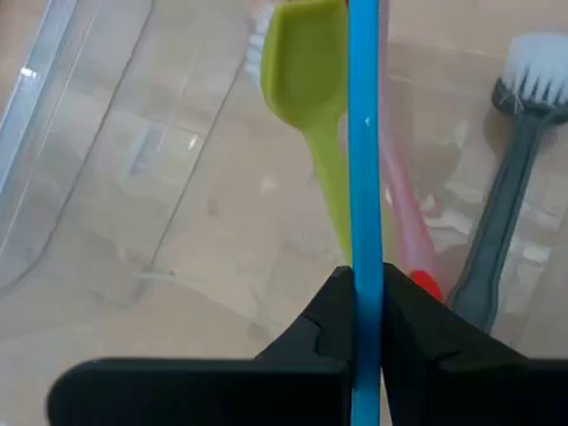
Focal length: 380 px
Along the viewing direction, how far away is the spot at (32, 25)? 14.4 inches or so.
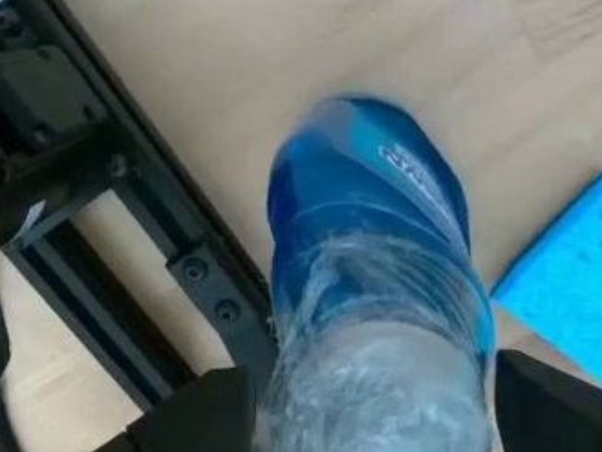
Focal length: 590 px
Along the viewing direction, how far away is the bottle located at (377, 365)? 3.9 inches or so.
